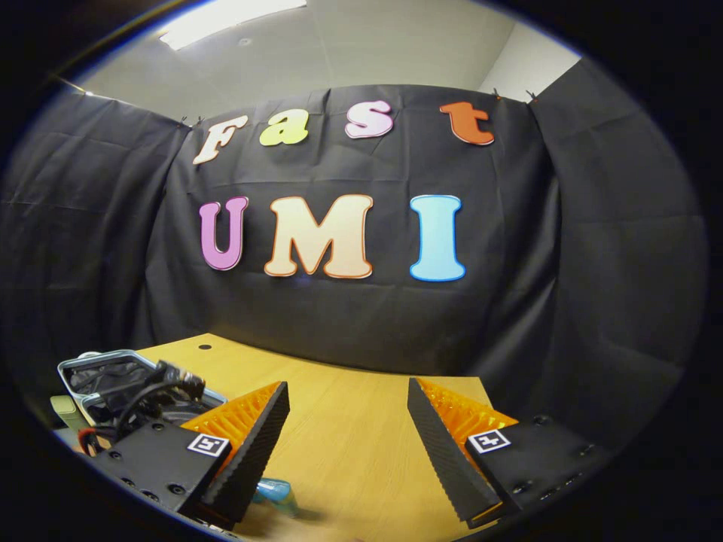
So how far away from us is the point at (217, 299) in this picture in mm?
Answer: 853 mm.
I'd like the distance from the camera to the point at (157, 197). In mm, please.
Answer: 858 mm.
Who's closer to the camera, the point at (218, 381) or the point at (510, 133)?
Answer: The point at (218, 381).
Quick one: depth of the point at (359, 142) in mm?
Answer: 801 mm.
